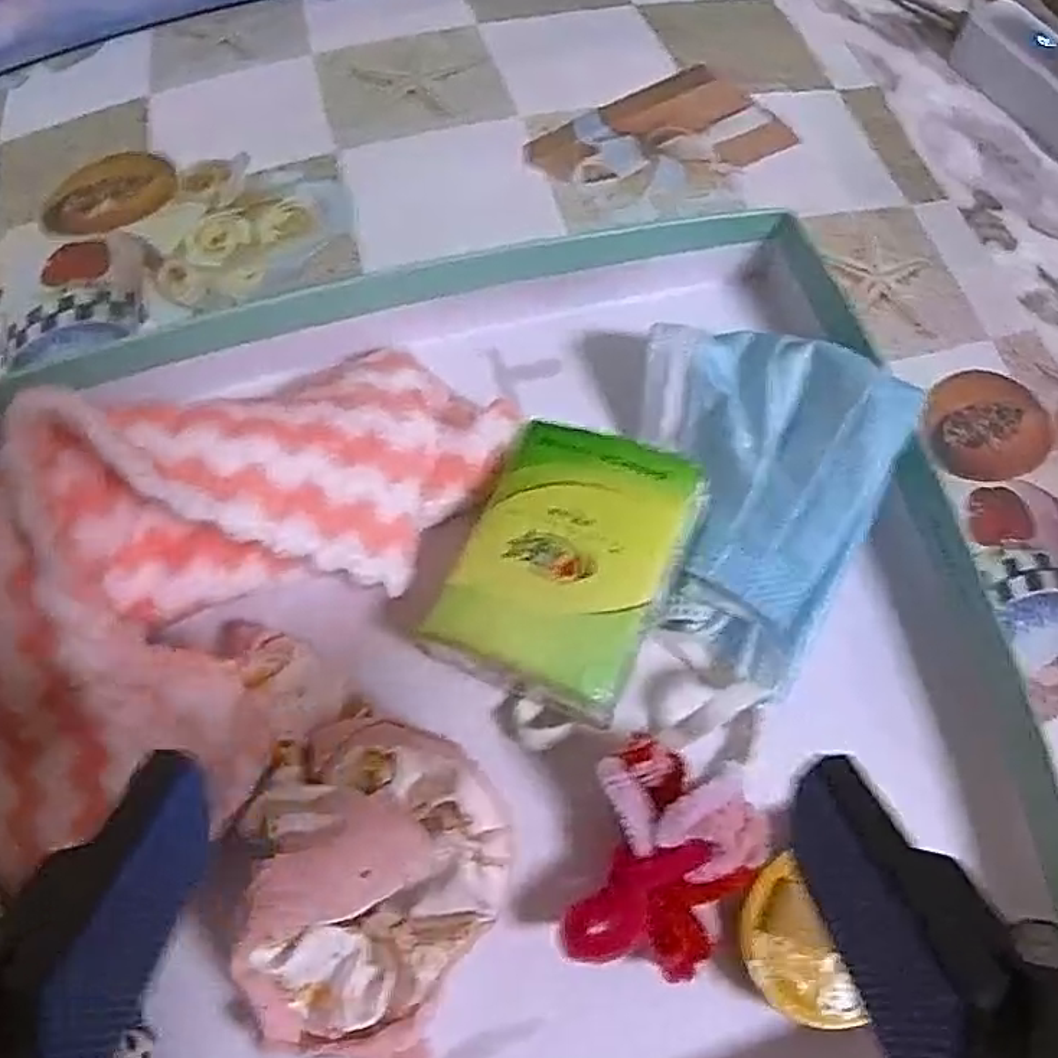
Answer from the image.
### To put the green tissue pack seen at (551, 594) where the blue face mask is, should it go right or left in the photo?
right

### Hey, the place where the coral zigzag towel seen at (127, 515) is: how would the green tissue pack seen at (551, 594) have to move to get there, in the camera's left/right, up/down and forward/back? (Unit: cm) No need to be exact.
left: 9 centimetres, then up: 2 centimetres, then back: 3 centimetres

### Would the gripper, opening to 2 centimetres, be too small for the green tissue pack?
yes

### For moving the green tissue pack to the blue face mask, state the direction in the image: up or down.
up

